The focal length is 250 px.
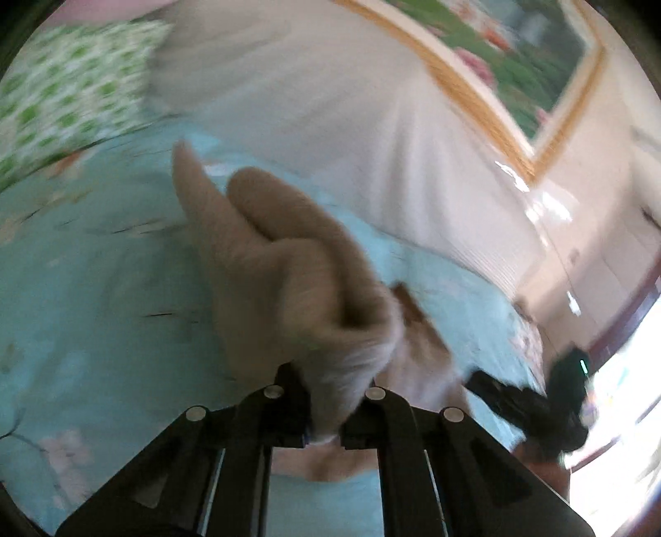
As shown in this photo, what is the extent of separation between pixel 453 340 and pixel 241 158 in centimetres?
51.3

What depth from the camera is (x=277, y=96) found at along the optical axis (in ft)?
1.142

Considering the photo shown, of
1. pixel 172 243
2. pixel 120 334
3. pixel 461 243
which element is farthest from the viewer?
pixel 461 243

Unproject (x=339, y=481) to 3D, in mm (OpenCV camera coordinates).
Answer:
(11, 170, 162)

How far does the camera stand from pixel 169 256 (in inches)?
8.77

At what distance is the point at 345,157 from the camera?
1.494 feet

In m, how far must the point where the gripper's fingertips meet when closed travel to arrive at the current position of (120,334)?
0.170

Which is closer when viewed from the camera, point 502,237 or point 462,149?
point 462,149

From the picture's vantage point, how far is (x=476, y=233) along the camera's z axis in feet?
2.085

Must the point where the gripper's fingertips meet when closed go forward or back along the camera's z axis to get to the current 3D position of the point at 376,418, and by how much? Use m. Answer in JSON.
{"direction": "back", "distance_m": 0.057}

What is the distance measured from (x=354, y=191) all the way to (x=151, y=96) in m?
0.460

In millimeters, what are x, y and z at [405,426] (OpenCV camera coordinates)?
(23, 43, 62)

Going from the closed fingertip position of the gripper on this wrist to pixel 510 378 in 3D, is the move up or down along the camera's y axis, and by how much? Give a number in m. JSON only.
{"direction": "down", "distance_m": 0.221}

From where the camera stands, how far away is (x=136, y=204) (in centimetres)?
22.6

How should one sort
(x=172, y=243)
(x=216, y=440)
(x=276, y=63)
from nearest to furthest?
(x=216, y=440)
(x=172, y=243)
(x=276, y=63)

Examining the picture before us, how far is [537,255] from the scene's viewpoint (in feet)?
2.616

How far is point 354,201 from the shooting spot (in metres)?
0.516

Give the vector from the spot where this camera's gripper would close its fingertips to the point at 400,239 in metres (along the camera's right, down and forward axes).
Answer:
(0.174, -0.122, 0.445)

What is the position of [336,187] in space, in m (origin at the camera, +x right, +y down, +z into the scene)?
(0.022, -0.180, 0.493)

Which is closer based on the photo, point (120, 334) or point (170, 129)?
point (120, 334)

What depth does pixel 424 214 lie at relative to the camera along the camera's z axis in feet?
1.847

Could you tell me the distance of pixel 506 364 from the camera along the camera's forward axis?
517mm

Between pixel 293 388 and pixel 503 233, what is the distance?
2.787 ft

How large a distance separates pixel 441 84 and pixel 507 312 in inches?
31.40

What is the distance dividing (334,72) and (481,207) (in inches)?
20.44

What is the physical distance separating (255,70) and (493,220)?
720 millimetres

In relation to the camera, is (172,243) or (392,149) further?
(392,149)
